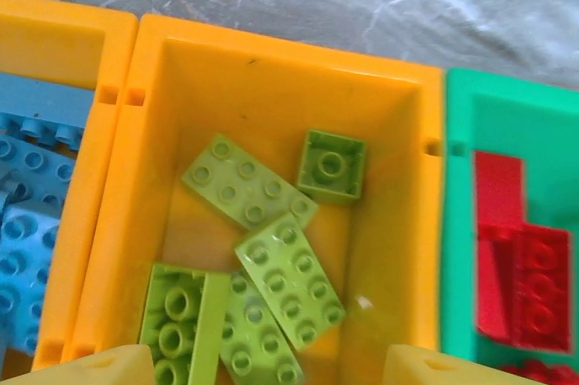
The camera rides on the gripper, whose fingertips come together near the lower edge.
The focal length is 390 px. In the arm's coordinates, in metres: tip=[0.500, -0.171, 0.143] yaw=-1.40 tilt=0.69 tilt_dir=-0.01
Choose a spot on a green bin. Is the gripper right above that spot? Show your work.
Green bin: at (459, 230)
Where the gripper would land: (239, 341)
Offset right in the image ≈ 0.075 m
Offset up in the image ≈ 0.042 m
Image right, in the arm's axes = (cos(yaw), sin(yaw)) = (cos(-1.40), sin(-1.40)) = (0.170, -0.985)
Image up, in the arm's axes = (-sin(yaw), cos(yaw)) = (0.985, 0.170)
Move = offset right · image right + offset up · image up = 0.075 · (0.170, -0.985) + 0.042 · (0.985, 0.170) = (0.054, -0.067) m
New position = tip + move = (0.500, -0.171) + (0.054, -0.067) = (0.554, -0.238) m
Distance to move = √(0.054² + (-0.067)²) = 0.086 m
Lined up (within 0.02 m)? 0.086 ≥ 0.02, so no
